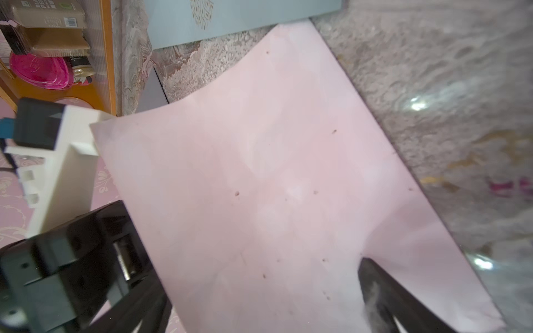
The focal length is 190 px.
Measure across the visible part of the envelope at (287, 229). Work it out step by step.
Actual span ≈ 12.1 cm
Opposite edges: (168, 294), (405, 167)
Apparent span = √((405 − 168)² + (294 − 167)²) = 269 px
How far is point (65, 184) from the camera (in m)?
0.13
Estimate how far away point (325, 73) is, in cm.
9.5
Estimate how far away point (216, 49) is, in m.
0.15
